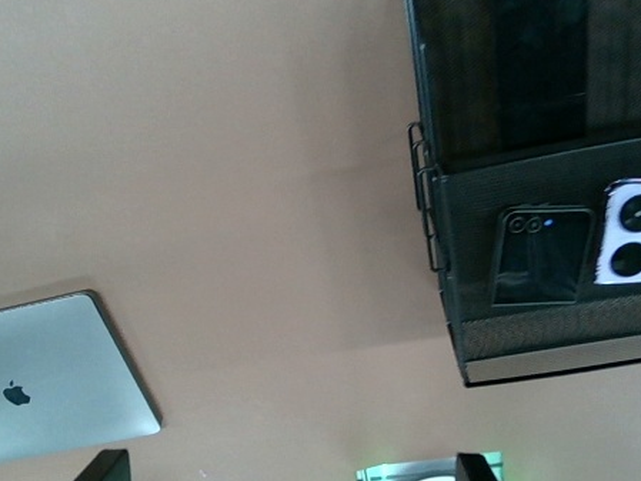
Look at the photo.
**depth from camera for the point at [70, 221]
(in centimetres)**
58.2 centimetres

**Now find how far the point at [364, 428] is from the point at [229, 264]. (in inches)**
11.1 inches

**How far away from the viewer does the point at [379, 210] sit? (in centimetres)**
56.9 centimetres

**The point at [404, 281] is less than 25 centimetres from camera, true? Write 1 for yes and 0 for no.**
0

